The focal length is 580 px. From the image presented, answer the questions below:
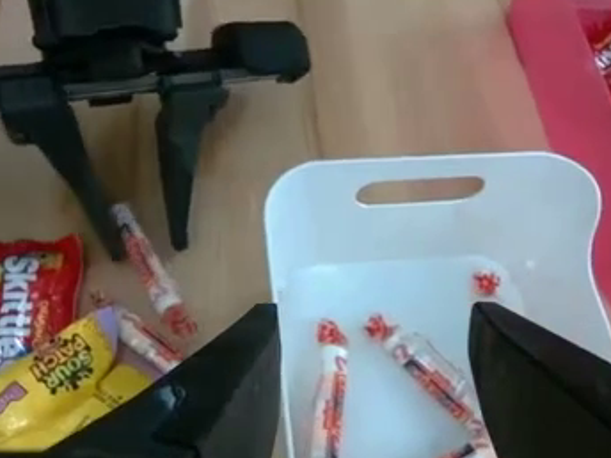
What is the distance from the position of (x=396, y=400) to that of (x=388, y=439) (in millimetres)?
18

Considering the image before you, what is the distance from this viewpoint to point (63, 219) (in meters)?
0.295

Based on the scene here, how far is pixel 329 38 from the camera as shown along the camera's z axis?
375mm

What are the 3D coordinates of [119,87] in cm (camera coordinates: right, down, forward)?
(-8.3, -6.4, 26.6)

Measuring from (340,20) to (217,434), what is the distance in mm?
359

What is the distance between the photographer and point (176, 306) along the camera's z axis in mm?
272

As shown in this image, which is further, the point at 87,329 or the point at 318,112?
the point at 318,112

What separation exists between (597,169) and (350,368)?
0.164 metres

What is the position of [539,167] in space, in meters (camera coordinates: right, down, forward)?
(0.099, -0.026, 0.238)

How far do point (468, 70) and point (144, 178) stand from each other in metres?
0.214

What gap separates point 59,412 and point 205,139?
16.2 centimetres

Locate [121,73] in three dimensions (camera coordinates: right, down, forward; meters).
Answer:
(-0.080, -0.068, 0.256)

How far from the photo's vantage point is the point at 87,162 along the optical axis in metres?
0.260

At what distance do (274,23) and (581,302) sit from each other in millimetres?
191

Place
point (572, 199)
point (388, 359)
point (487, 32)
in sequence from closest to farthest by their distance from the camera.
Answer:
point (572, 199) → point (388, 359) → point (487, 32)

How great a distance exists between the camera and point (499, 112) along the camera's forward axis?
1.163 feet

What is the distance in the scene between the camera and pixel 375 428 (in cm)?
24.9

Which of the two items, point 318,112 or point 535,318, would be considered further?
point 318,112

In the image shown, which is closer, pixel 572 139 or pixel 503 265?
pixel 503 265

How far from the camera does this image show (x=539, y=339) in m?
0.086

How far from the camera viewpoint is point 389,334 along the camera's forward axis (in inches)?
10.44

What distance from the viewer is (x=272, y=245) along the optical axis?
21.4cm

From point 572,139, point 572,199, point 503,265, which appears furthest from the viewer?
point 572,139
